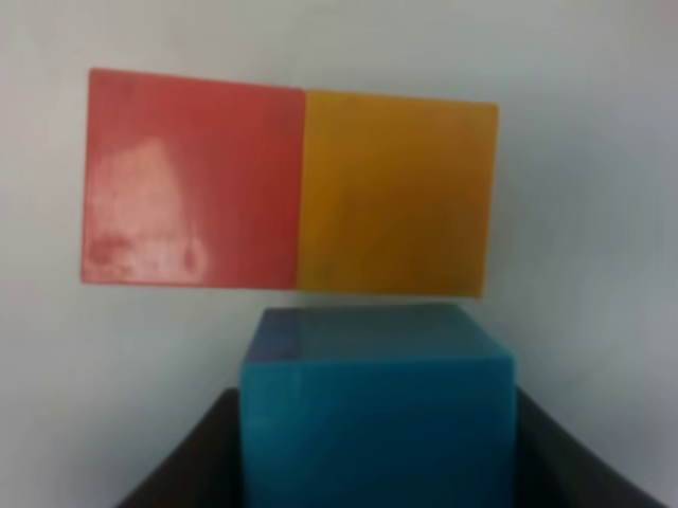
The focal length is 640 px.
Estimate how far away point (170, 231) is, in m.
0.12
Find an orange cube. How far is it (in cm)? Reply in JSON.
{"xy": [397, 196], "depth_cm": 12.7}
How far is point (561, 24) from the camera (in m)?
0.17
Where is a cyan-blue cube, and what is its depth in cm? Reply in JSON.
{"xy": [377, 406], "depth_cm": 10.3}
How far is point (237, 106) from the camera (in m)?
0.12
